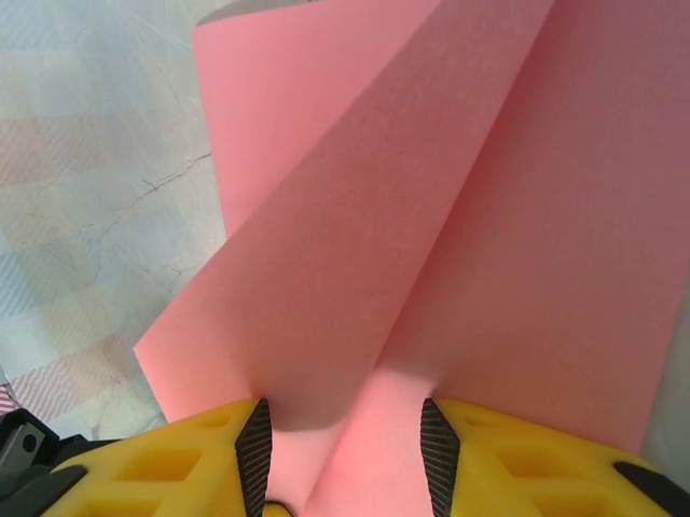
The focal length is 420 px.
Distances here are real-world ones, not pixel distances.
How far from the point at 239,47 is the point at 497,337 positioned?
0.256 feet

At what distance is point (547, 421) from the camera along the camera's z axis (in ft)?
0.245

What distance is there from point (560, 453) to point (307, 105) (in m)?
0.074

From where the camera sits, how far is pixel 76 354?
0.902 ft

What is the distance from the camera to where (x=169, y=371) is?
0.344ft

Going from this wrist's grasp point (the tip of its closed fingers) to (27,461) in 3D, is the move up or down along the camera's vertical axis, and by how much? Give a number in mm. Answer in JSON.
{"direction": "down", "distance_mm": 36}

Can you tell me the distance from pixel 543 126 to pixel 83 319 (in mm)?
251

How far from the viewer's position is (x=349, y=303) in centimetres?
8.6

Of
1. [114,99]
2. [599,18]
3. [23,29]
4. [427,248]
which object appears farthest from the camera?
[23,29]

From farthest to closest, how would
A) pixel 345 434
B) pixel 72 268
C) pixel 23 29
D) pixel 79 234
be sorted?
pixel 72 268, pixel 79 234, pixel 23 29, pixel 345 434

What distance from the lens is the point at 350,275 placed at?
0.084 meters

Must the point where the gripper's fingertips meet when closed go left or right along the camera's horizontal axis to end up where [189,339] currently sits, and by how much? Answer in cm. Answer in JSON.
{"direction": "left", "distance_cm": 3.6}

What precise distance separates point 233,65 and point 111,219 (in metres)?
0.102

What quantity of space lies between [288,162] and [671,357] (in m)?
0.074

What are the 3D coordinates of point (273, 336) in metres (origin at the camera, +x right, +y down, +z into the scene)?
(-0.014, 0.016, 0.091)

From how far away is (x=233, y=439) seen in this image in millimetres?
71

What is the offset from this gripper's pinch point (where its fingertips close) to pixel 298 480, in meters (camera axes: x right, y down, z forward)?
(-0.013, 0.025, 0.022)

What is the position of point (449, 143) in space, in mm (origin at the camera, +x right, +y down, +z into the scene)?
(17, -18, 66)

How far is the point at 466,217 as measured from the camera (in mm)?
70

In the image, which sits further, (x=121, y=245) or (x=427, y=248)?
(x=121, y=245)

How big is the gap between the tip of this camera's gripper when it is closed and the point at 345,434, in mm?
20

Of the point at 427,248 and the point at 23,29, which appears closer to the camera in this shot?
the point at 427,248

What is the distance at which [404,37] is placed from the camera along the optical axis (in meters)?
0.064

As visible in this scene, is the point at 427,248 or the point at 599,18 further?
the point at 427,248

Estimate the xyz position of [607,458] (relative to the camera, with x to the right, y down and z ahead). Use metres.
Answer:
(0.041, 0.030, 0.064)

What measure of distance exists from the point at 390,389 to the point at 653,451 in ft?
0.159

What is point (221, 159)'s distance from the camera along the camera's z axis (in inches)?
4.18
